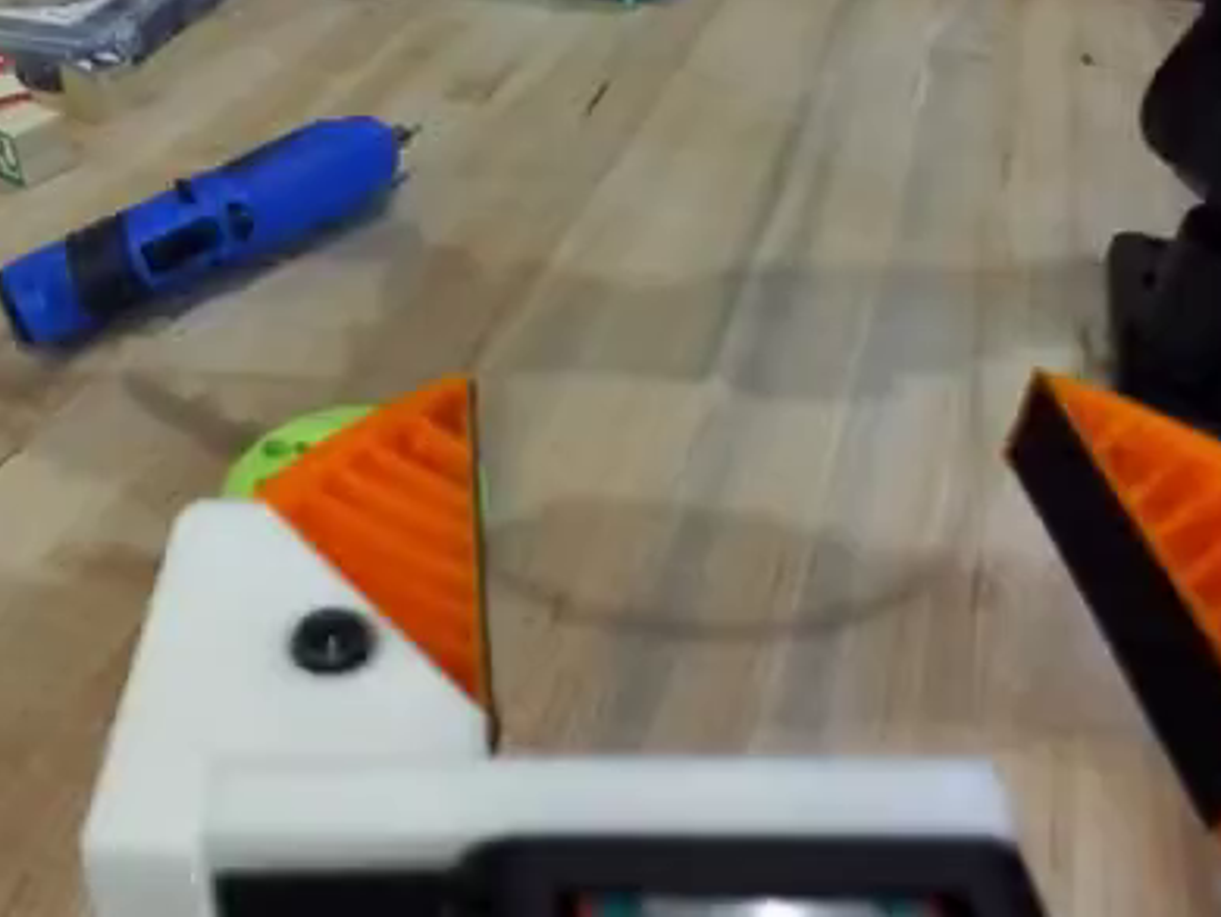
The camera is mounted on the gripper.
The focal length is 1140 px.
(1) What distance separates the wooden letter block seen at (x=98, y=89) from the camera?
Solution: approx. 24.4 inches
